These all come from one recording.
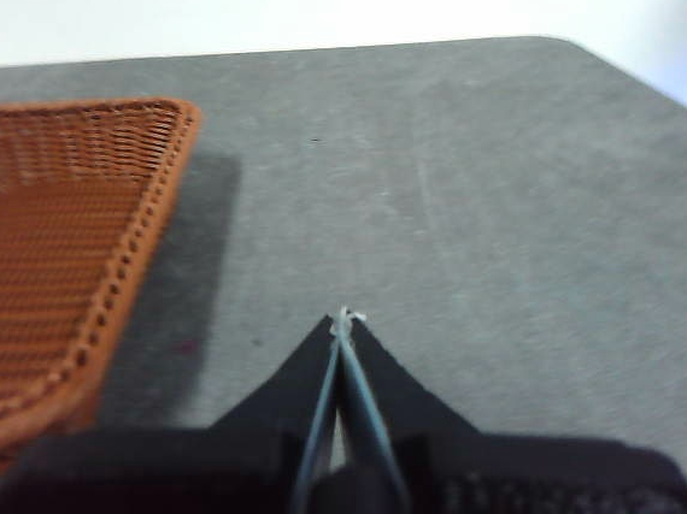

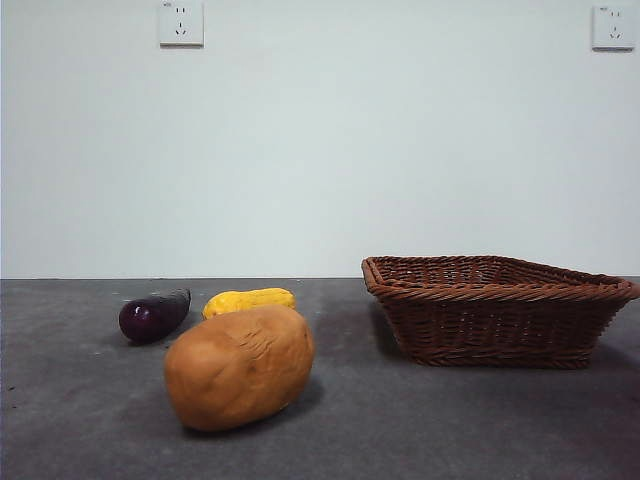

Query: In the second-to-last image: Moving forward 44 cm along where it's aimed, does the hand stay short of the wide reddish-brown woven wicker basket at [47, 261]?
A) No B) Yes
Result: A
